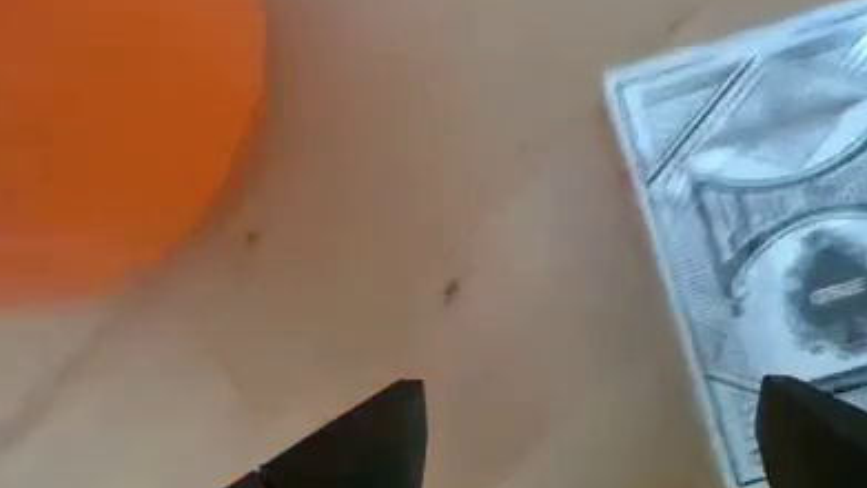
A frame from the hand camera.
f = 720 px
horizontal and vertical gripper correction for the orange bucket at 16,80: Left by 8 cm, up by 5 cm.
